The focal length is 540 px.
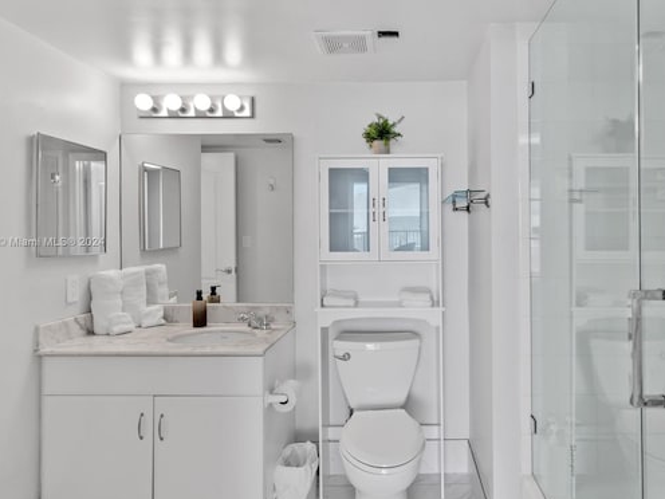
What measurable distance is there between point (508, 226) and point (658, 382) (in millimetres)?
1164

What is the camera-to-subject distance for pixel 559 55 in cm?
180

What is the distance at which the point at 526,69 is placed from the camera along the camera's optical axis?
2246mm

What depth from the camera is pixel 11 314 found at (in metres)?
2.35

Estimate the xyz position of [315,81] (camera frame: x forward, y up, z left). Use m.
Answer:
(3.13, 0.97, 0.10)

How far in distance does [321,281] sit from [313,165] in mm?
680

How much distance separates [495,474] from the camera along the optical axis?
90.5 inches

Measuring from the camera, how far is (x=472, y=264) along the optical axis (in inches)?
114

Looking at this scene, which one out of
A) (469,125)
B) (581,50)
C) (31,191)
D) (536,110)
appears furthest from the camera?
(469,125)

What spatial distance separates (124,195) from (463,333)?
2.11m

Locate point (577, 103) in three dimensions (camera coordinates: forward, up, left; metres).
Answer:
(1.63, 0.45, -0.76)

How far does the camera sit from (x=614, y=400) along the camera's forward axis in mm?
1406

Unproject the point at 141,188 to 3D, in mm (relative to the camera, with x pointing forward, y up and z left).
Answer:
(3234, 358, 1115)

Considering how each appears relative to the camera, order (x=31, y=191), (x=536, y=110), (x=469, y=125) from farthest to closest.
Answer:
1. (x=469, y=125)
2. (x=31, y=191)
3. (x=536, y=110)

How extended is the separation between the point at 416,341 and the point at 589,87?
171 centimetres

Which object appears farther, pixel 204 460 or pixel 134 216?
pixel 134 216

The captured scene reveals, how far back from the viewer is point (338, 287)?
319 cm

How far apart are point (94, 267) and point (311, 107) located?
1486mm

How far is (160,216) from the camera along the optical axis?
3.22 metres

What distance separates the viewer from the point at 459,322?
122 inches

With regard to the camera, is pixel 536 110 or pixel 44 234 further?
pixel 44 234

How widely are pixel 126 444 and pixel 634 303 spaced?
2.18 m
